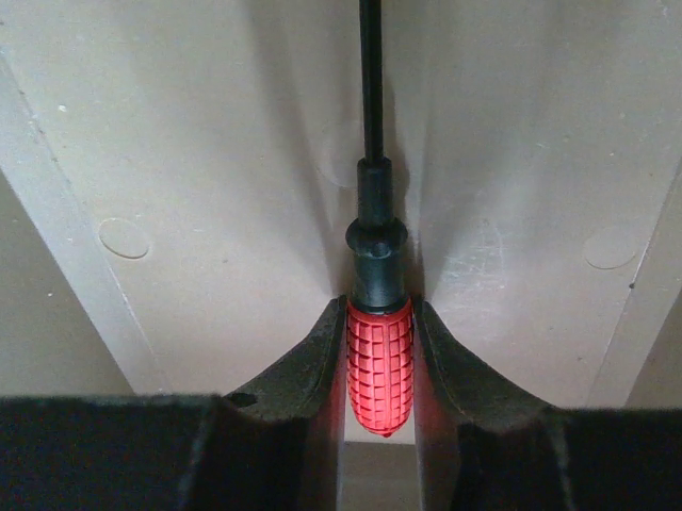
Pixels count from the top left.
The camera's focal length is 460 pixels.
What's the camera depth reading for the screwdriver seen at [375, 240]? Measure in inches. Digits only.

4.7

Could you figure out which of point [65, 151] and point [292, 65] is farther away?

point [65, 151]

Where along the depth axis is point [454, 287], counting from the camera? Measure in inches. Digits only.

5.7

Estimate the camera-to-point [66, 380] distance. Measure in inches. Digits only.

6.2

